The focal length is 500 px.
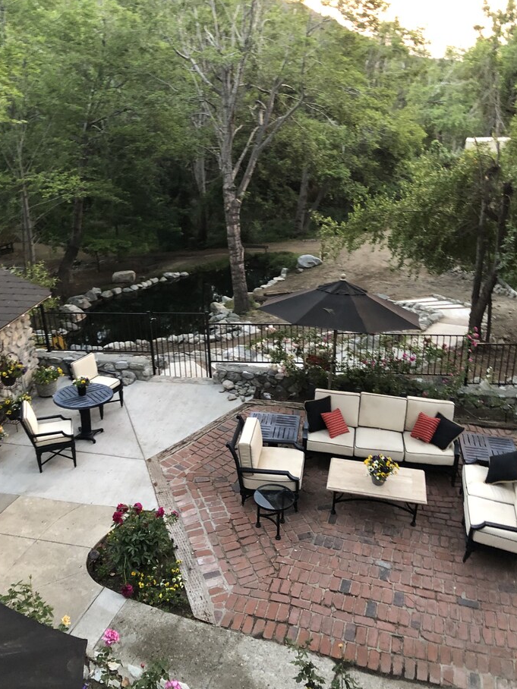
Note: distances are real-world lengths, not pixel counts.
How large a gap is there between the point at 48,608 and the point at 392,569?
332 centimetres

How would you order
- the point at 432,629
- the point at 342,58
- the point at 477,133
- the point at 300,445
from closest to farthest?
the point at 432,629 → the point at 300,445 → the point at 342,58 → the point at 477,133

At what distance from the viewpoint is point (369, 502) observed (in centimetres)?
618

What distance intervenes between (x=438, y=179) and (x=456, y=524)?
22.7 ft

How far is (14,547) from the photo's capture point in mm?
5434

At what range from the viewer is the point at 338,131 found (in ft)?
55.6

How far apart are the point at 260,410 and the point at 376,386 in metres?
1.96

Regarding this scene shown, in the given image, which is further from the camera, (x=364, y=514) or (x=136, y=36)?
(x=136, y=36)

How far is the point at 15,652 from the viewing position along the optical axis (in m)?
2.31

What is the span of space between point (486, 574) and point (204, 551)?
117 inches

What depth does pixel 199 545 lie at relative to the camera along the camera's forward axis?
5457 mm

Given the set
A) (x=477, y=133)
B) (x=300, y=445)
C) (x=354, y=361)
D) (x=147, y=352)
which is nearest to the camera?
(x=300, y=445)

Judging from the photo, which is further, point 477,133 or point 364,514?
point 477,133

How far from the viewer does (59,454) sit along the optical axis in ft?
23.2

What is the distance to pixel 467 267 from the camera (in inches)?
453

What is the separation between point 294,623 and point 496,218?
27.4 feet

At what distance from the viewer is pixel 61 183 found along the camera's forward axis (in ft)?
55.5

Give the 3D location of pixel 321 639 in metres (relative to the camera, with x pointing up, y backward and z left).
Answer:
(-2.66, -4.43, -0.57)

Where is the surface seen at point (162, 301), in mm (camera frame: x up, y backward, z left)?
(1681, -19614, 3791)

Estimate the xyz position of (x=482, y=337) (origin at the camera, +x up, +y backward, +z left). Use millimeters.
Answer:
(170, -11897, -5382)

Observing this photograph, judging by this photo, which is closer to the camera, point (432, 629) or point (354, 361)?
point (432, 629)

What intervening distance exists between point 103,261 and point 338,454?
19789 millimetres

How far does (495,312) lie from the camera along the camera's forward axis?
568 inches
